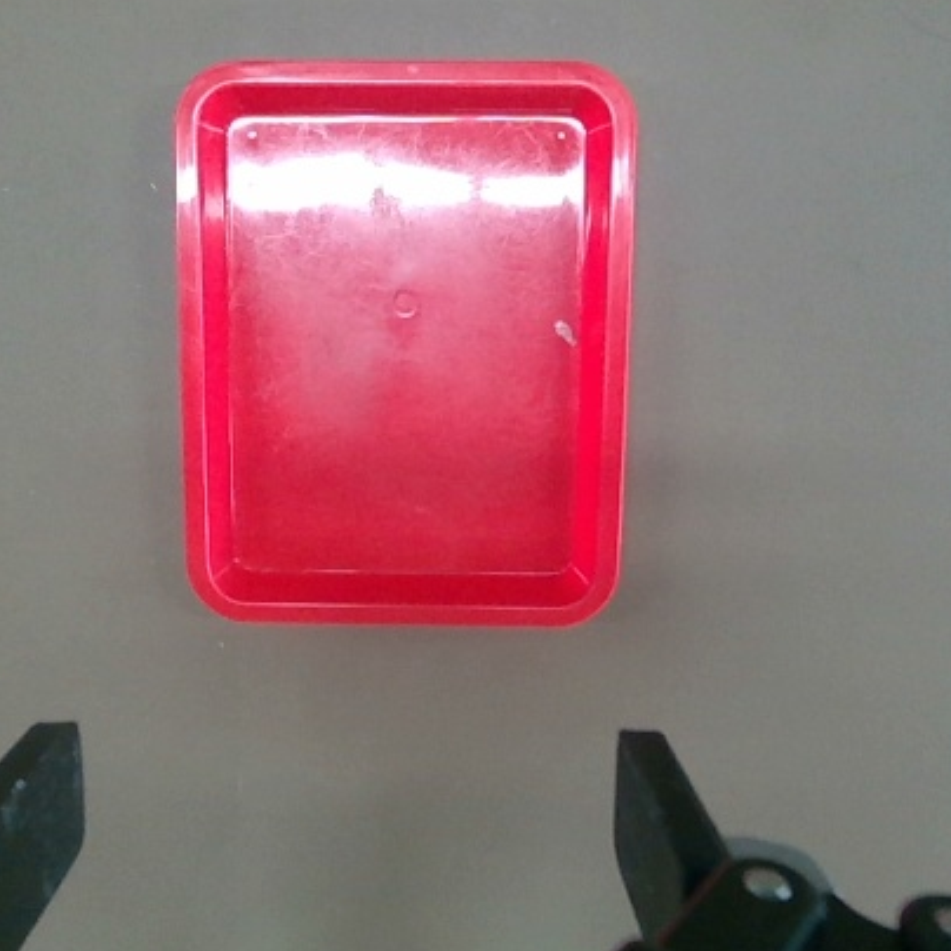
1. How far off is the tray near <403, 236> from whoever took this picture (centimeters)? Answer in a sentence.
Relative to the camera, the tray near <403, 236> sits at a depth of 55.5 cm.
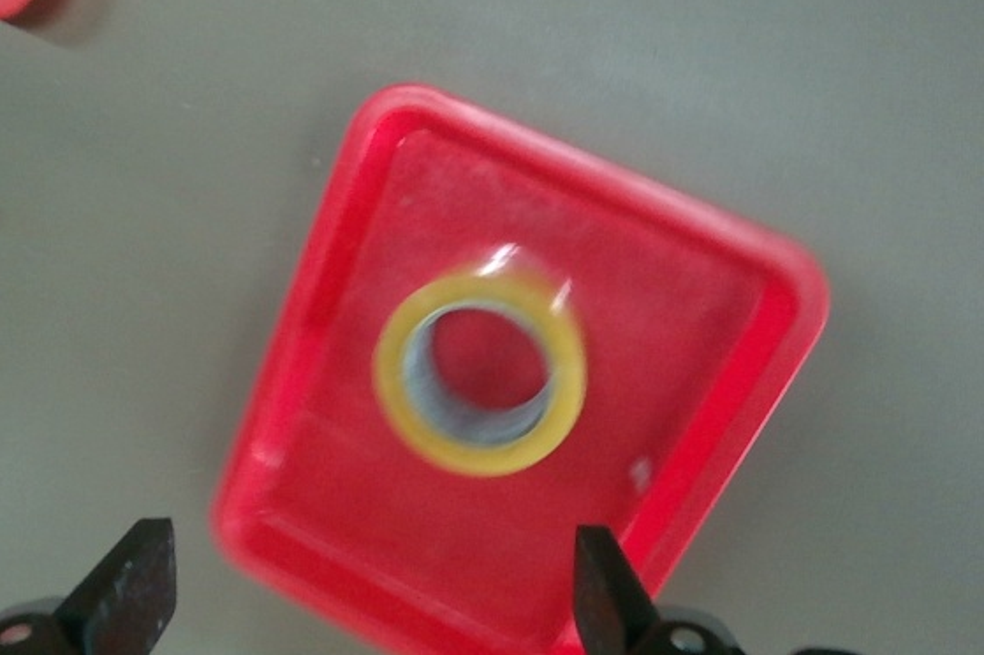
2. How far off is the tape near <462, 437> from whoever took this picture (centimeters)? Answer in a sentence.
Relative to the camera, the tape near <462, 437> sits at a depth of 38.0 cm.
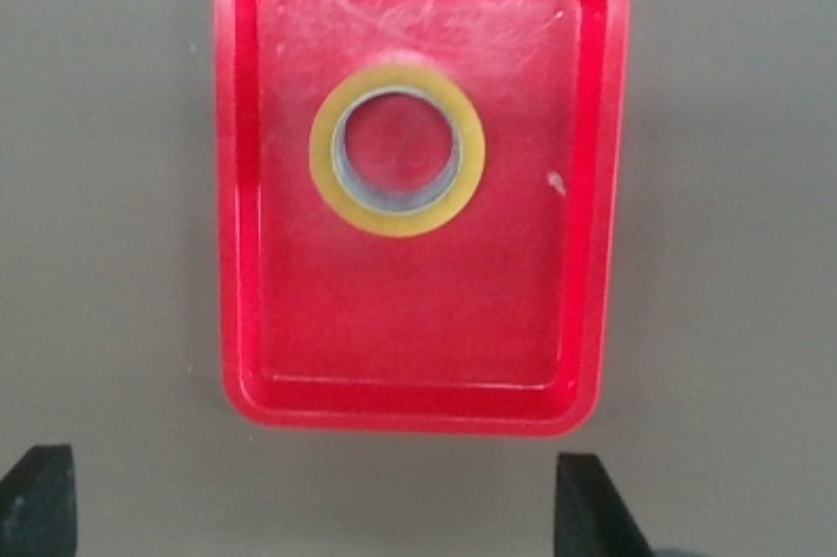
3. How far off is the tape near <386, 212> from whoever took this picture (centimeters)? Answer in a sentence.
Relative to the camera, the tape near <386, 212> sits at a depth of 53.0 cm.
